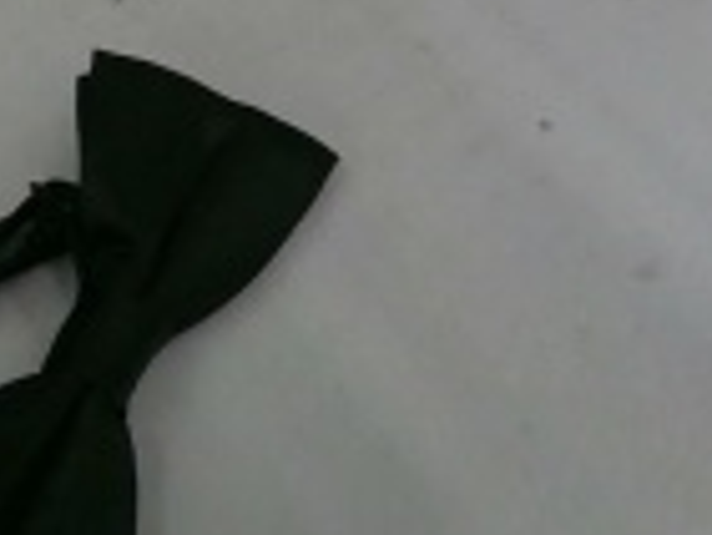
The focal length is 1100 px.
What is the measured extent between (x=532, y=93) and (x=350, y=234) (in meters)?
0.045

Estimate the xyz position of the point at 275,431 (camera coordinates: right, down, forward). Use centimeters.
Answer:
(-1.4, 2.6, 17.9)

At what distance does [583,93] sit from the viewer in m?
0.209

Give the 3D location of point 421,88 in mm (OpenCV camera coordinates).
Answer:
(12, -34, 208)

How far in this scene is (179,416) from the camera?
0.589ft

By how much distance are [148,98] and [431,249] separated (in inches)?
2.18

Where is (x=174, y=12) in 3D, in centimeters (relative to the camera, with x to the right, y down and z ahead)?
(-3.6, -5.1, 21.4)

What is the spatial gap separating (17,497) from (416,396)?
0.065 metres

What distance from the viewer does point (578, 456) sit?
0.592ft

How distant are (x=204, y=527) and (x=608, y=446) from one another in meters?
0.064

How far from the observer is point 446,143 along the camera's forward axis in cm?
20.3

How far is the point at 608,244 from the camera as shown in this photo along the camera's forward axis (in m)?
0.196

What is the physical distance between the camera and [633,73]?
211 millimetres

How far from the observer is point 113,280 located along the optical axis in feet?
0.568

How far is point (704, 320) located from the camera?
7.51 inches

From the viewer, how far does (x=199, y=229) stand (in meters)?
0.181

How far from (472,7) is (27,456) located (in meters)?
0.121
